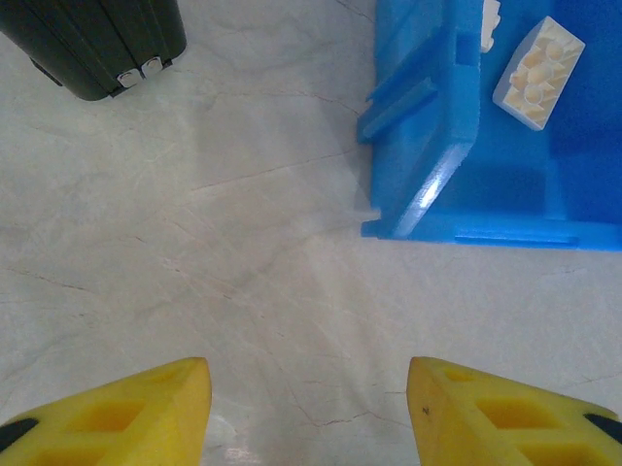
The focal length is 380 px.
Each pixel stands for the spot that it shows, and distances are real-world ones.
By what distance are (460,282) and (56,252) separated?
243 millimetres

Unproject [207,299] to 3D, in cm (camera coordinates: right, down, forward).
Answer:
(-5.7, 3.8, 22.1)

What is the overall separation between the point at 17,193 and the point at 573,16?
35.4cm

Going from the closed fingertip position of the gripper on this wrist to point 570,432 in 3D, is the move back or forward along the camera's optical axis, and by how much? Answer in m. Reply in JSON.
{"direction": "back", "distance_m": 0.035}

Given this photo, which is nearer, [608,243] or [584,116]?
[608,243]

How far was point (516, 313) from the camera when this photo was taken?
260 millimetres

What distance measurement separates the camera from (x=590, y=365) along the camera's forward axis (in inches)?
10.68

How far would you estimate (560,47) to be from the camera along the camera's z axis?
0.237 meters

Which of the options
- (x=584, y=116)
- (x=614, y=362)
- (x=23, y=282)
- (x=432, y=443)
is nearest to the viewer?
(x=432, y=443)

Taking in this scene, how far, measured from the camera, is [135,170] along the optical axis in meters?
0.213

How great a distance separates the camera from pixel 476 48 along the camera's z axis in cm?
13.0

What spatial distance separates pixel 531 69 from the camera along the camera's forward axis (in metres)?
0.235

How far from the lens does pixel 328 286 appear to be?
0.770 feet

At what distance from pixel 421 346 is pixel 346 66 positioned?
0.184 meters

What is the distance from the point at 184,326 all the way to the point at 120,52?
14.3 cm

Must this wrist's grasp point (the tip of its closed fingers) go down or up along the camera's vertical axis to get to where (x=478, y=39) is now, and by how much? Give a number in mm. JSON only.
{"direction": "up", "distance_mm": 102}

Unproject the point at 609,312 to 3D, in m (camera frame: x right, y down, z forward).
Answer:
(0.221, 0.057, 0.274)

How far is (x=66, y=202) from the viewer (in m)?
0.207

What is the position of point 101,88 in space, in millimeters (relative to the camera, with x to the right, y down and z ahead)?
(-98, -70, 182)

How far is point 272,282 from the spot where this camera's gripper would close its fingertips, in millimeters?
137

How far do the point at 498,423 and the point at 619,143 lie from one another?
21.7cm

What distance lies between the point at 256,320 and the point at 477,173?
171 mm

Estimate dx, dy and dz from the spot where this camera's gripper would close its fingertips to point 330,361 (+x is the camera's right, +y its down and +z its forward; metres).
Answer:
(0.015, 0.044, 0.143)

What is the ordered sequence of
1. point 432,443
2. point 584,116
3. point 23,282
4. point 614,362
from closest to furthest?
point 432,443 < point 23,282 < point 584,116 < point 614,362

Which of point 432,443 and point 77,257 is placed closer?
point 432,443

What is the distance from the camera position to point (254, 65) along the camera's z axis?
0.741 feet

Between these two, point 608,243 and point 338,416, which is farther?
point 338,416
